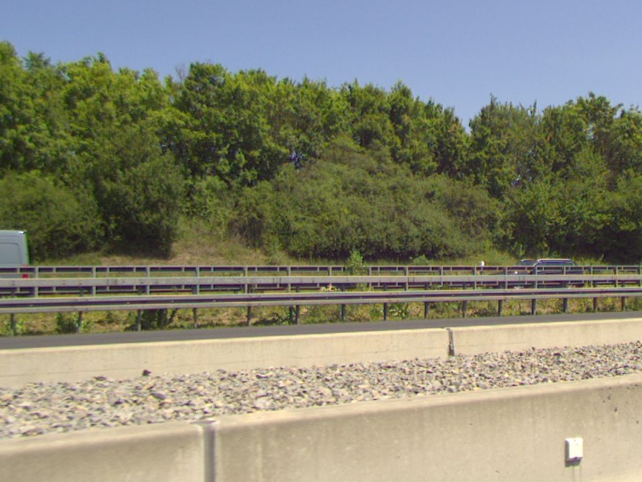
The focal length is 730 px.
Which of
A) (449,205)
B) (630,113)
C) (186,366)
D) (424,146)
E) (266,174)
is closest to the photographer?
(186,366)

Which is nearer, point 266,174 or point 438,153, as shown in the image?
point 266,174

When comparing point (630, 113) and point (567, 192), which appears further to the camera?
point (630, 113)

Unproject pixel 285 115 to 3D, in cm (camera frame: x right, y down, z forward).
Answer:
(-218, -792, 4876)

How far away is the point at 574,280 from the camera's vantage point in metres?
22.7

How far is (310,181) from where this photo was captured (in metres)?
45.2

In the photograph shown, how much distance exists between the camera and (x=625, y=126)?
59.0 metres

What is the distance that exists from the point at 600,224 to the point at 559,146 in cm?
638

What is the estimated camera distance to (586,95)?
185ft

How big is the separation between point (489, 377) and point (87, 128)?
141 ft

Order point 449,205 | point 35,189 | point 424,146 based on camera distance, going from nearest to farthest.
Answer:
point 35,189
point 449,205
point 424,146

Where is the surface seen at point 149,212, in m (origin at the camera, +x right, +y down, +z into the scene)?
(-8.63, -1.41, 38.75)

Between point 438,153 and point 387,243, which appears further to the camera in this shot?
point 438,153

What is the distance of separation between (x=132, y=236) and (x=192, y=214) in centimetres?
420

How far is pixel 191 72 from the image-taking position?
145 ft

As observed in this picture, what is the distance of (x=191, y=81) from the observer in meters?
43.8

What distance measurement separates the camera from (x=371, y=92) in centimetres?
5239

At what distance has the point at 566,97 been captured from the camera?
55.2m

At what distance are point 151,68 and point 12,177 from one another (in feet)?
37.1

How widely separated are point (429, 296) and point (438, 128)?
107ft

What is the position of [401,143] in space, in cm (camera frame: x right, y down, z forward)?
(577, -670, 5153)

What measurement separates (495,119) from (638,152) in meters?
12.5

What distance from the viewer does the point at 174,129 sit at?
1674 inches
